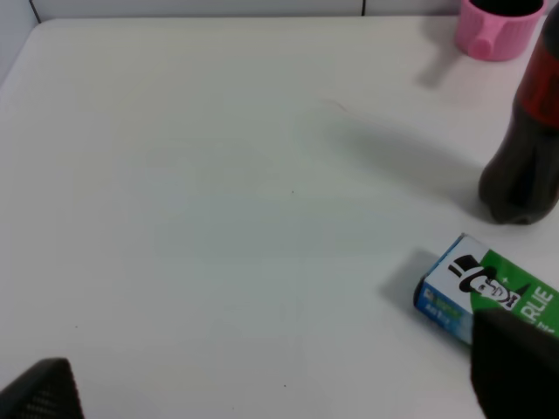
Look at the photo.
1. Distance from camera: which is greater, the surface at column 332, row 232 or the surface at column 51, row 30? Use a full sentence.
Given the surface at column 332, row 232 and the surface at column 51, row 30, the farther one from the lens is the surface at column 51, row 30.
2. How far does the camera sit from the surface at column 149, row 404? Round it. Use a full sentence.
The camera is separated from the surface at column 149, row 404 by 14 inches.
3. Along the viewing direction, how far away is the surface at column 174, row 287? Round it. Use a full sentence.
The distance between the lens and the surface at column 174, row 287 is 16 inches.
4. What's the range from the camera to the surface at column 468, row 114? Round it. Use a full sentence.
The distance from the camera to the surface at column 468, row 114 is 21 inches.
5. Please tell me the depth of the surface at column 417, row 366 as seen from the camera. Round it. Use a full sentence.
The picture puts the surface at column 417, row 366 at a depth of 14 inches.
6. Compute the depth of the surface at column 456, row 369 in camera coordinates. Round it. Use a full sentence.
The surface at column 456, row 369 is at a depth of 14 inches.
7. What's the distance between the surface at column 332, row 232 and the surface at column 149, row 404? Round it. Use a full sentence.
The distance of the surface at column 332, row 232 from the surface at column 149, row 404 is about 8 inches.
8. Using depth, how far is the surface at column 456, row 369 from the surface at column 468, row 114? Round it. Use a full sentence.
The 3D distance between the surface at column 456, row 369 and the surface at column 468, row 114 comes to 11 inches.
